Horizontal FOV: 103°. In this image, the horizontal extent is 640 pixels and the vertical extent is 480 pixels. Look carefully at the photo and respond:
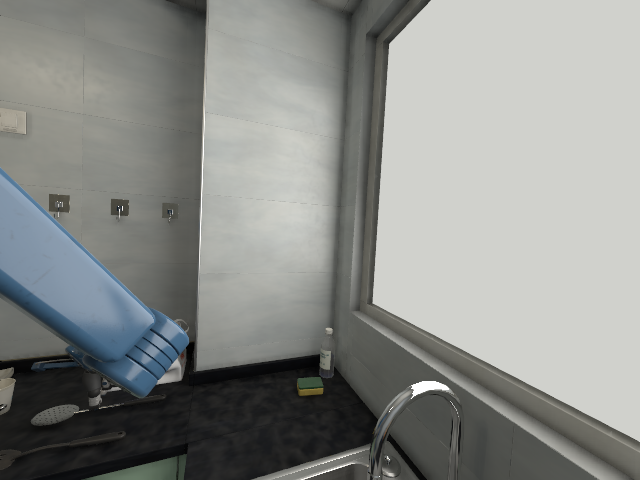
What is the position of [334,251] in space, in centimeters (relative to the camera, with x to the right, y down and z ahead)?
(6.7, 5.3, 119.5)

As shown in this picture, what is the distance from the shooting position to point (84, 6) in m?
1.027

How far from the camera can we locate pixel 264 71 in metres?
1.032

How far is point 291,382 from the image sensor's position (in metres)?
1.046

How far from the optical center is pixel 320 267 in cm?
117.4

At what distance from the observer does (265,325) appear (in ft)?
3.596

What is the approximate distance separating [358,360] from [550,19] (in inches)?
42.45

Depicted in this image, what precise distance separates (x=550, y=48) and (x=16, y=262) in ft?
3.046

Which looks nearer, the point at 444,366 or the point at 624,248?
the point at 624,248

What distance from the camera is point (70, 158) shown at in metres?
1.039

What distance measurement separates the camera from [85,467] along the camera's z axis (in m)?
0.649

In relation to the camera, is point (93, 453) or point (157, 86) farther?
point (157, 86)

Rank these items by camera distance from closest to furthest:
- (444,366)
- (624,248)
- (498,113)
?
1. (624,248)
2. (498,113)
3. (444,366)

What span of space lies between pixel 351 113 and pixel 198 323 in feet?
3.531

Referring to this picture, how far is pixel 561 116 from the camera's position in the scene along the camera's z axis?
0.493 m

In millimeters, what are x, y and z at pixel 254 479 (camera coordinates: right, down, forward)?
(-162, 591, 635)

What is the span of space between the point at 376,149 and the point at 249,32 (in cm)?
67.2

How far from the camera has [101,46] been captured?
105.3 centimetres

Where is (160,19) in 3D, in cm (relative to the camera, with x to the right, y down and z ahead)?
(-69.6, -96.2, 112.2)

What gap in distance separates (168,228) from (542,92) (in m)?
1.347

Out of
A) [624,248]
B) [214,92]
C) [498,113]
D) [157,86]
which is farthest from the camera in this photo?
[157,86]

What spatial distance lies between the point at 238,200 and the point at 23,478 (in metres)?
0.916
